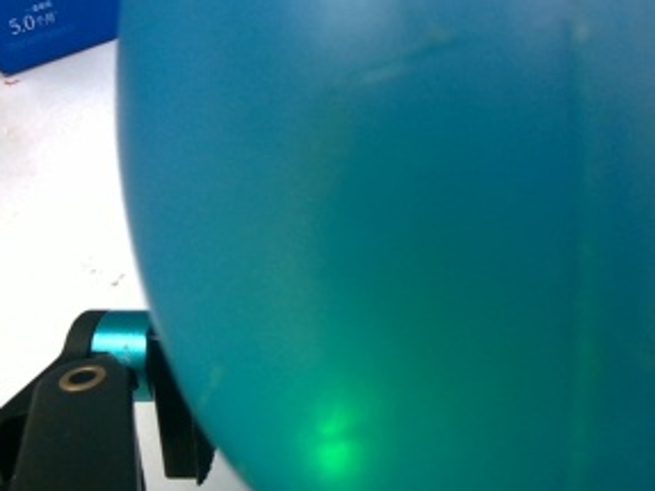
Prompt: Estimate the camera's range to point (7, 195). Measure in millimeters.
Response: 268 millimeters, roughly.

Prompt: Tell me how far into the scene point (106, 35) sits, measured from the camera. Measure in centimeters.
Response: The depth is 39.2 centimeters.

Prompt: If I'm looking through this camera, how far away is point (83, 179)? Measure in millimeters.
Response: I'd say 277 millimeters.

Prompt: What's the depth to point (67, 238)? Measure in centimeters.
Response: About 24.3 centimeters.

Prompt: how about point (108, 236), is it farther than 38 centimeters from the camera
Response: nope

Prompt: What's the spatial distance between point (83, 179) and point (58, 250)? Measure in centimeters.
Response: Approximately 5.5 centimeters.

